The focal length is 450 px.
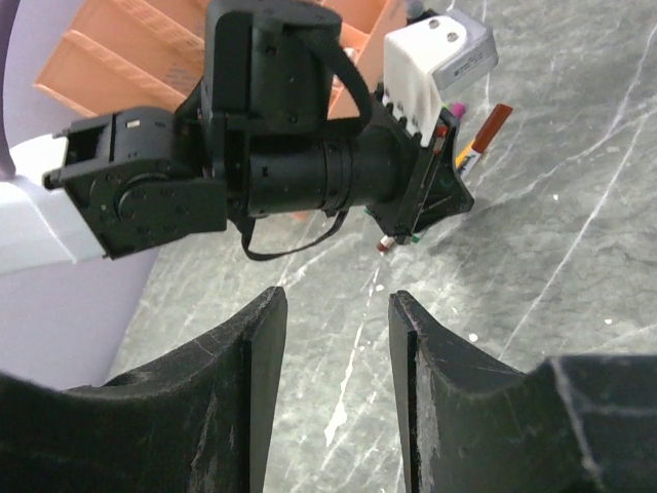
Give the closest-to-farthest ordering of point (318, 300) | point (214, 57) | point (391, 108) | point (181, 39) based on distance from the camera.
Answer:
point (214, 57) < point (391, 108) < point (318, 300) < point (181, 39)

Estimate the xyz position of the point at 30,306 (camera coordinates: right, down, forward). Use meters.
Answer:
(-0.453, 0.091, 0.700)

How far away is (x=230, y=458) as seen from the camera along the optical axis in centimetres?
8.2

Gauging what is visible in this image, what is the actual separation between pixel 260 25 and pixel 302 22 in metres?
0.02

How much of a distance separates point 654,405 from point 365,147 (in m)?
0.27

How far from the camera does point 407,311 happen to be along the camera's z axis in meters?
0.12

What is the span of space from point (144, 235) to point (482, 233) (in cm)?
26.9

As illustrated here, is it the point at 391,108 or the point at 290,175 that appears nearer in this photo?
the point at 290,175

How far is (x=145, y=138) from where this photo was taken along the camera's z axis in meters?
0.24

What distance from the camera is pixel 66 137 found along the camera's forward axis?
254 millimetres

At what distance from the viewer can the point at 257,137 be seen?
10.12 inches

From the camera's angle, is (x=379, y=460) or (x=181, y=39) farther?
(x=181, y=39)

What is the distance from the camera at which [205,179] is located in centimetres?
24.3

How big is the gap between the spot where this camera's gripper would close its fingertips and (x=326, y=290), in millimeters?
336

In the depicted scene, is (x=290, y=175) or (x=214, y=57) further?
(x=290, y=175)

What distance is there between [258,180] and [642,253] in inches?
10.23

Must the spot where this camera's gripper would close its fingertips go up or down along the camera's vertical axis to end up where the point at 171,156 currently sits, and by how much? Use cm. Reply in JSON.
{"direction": "up", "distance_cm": 6.5}

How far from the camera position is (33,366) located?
0.71 meters

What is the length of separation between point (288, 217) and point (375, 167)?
308 millimetres

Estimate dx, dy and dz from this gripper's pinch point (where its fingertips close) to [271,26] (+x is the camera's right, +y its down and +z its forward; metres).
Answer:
(-0.031, -0.124, 0.066)

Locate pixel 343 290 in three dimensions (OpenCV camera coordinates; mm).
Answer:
(16, 46, 468)

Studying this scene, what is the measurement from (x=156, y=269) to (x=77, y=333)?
6.12 inches

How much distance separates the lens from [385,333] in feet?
1.34

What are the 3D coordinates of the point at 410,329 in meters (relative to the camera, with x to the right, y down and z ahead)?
(0.019, 0.019, 0.103)

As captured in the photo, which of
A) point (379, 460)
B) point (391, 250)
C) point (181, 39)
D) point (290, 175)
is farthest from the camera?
point (181, 39)

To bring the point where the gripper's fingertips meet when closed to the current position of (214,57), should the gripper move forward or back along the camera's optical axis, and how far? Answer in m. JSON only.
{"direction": "forward", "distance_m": 0.071}

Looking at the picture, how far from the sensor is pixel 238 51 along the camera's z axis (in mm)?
222
